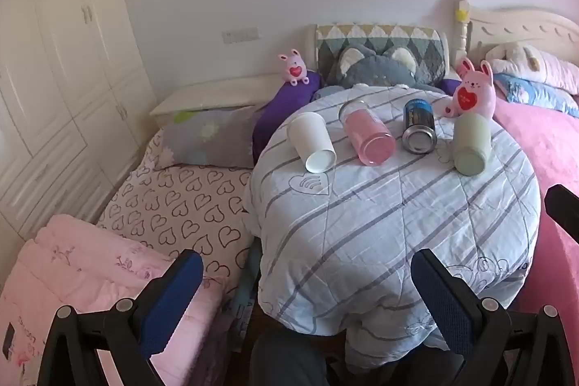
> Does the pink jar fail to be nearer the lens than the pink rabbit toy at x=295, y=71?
no
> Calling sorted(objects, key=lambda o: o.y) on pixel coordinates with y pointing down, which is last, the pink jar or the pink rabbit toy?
the pink jar
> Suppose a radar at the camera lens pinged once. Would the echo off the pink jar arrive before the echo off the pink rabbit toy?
yes
